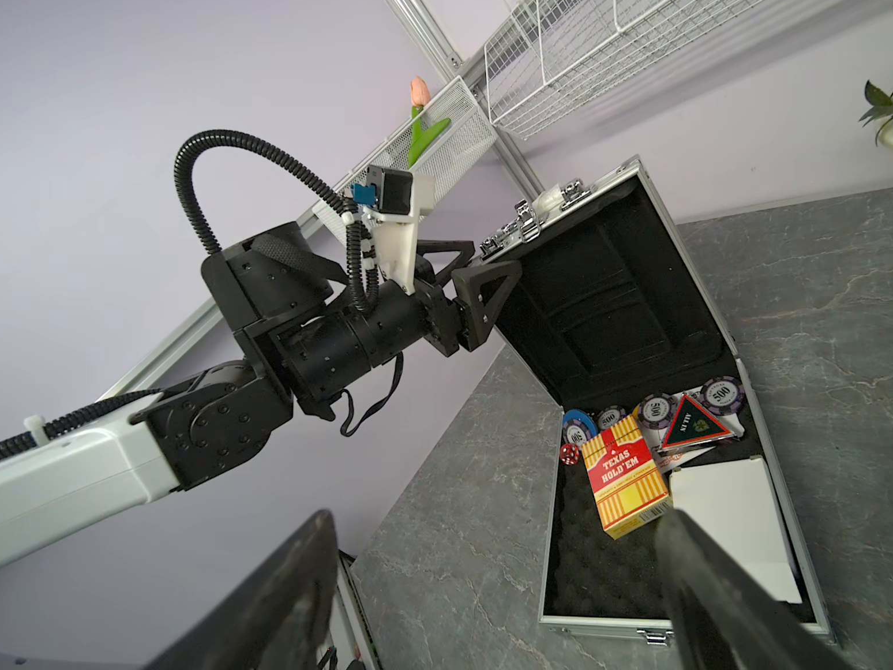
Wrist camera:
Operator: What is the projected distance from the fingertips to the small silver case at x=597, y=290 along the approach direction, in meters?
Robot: 0.257 m
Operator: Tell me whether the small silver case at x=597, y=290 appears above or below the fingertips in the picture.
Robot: above
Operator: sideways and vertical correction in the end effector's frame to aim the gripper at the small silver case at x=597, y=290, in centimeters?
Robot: 8.9 cm to the right, 4.9 cm down
